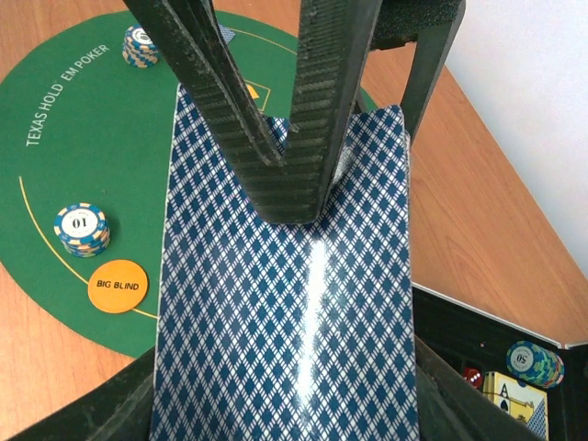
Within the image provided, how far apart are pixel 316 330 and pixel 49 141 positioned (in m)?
0.398

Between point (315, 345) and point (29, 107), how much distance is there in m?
0.435

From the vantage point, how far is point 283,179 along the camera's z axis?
3.08 inches

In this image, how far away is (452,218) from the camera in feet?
1.581

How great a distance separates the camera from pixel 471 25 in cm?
60.1

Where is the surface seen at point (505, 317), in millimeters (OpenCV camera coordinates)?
(259, 120, 435)

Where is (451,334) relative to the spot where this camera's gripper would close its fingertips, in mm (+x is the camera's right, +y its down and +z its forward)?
(170, 93, 292)

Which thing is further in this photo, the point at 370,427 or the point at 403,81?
the point at 403,81

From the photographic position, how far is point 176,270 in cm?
7.1

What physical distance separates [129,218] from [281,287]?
1.043 ft

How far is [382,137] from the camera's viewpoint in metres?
0.088

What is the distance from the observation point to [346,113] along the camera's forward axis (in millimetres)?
71

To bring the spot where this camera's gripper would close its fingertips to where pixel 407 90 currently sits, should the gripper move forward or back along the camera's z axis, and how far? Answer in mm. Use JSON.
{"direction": "forward", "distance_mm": 55}

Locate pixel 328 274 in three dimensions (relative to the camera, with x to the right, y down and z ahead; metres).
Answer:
(0.008, 0.012, 0.078)

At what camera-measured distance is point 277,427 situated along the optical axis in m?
0.071

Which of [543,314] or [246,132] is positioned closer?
[246,132]

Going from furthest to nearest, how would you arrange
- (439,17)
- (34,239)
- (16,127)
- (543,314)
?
(543,314), (16,127), (34,239), (439,17)

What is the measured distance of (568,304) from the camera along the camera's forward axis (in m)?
0.474

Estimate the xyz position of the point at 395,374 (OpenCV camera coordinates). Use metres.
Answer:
(0.020, 0.031, 0.071)

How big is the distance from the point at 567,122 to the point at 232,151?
1.948 ft

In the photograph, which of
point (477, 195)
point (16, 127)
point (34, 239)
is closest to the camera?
point (34, 239)

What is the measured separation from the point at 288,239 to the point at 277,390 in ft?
0.102

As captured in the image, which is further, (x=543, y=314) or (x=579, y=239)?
(x=579, y=239)

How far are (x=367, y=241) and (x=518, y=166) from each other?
0.613 metres

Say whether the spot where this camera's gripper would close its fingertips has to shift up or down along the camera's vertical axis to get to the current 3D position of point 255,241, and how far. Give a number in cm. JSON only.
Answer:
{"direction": "up", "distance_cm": 2.8}

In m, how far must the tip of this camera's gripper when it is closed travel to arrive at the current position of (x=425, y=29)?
0.129

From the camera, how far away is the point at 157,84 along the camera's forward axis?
43.4 centimetres
